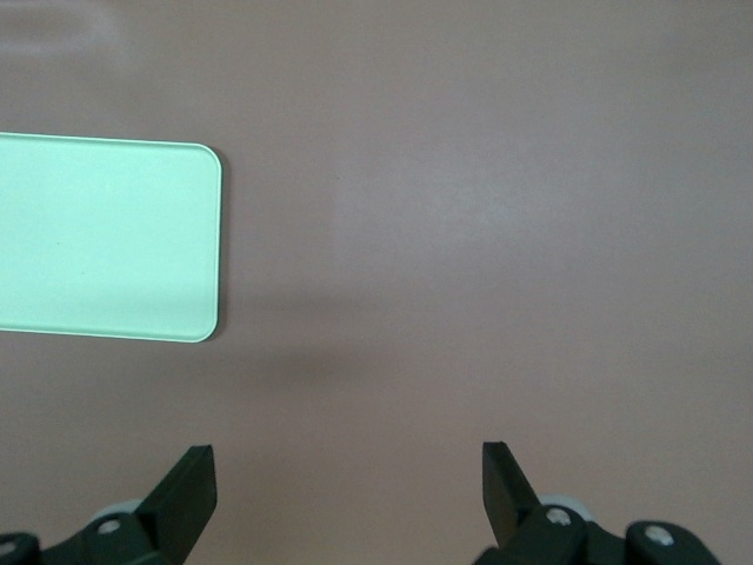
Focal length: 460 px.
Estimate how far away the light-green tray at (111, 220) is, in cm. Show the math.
Actual size: about 26.5 cm
Edges: (102, 335), (113, 140)
Apparent size = sqrt((113 - 102)^2 + (335 - 140)^2) = 195 px
Depth = focal length * actual size / apparent size = 460 * 26.5 / 195 = 62.5 cm
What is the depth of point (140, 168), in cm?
60.4
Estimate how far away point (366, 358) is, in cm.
62.3
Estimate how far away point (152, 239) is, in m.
0.612
